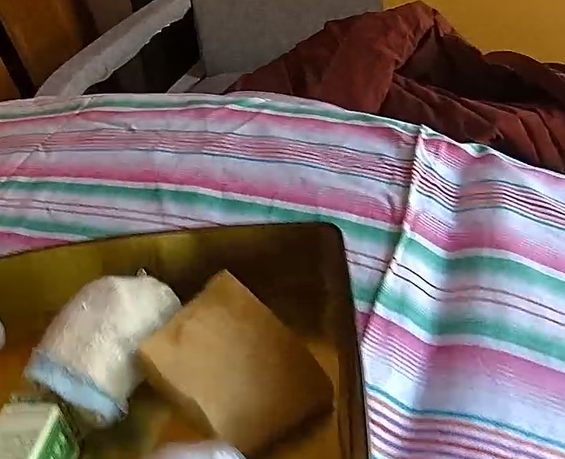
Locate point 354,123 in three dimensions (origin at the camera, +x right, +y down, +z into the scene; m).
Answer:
(0.061, -0.088, 0.379)

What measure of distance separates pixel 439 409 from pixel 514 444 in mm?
42

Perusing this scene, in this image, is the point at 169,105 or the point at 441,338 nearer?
the point at 441,338

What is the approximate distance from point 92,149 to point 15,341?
211 millimetres

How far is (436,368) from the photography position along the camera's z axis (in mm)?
223

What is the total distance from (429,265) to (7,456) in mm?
244

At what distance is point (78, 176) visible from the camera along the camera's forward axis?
374mm

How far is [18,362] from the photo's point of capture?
0.24 m

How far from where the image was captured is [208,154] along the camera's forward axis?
0.36 m

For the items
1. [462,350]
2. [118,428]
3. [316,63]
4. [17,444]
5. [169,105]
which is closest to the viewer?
[17,444]

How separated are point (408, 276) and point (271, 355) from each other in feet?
0.35

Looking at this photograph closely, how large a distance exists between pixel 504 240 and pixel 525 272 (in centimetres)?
2.6

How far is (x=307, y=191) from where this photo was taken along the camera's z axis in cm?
31.8

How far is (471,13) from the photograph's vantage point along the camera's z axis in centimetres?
71.1

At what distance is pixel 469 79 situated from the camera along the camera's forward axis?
455 mm

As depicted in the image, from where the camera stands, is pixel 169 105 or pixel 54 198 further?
pixel 169 105

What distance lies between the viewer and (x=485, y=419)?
19.4cm

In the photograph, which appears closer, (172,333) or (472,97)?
(172,333)

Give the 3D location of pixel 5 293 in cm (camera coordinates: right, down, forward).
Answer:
(-16.6, 3.3, 24.8)

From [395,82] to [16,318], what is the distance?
1.360 feet

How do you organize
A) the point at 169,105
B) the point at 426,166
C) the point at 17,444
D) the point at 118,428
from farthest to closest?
the point at 169,105
the point at 426,166
the point at 118,428
the point at 17,444

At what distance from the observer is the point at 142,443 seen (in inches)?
7.70

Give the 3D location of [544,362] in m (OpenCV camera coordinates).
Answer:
(0.142, 0.056, 0.214)
